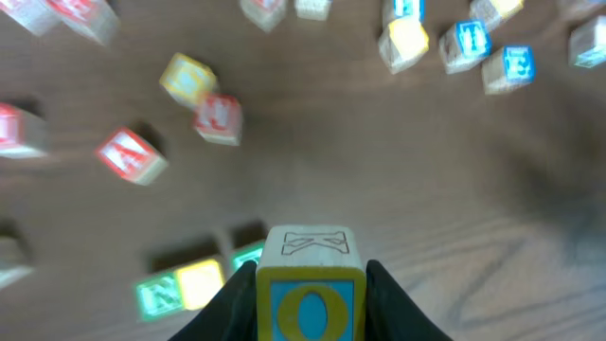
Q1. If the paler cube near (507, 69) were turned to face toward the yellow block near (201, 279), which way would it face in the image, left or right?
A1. left

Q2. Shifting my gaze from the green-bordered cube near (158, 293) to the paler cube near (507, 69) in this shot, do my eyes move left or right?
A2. right

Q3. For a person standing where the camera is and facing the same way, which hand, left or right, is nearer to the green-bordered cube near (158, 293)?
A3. left

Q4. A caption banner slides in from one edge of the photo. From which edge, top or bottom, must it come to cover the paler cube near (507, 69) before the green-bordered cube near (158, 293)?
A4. top

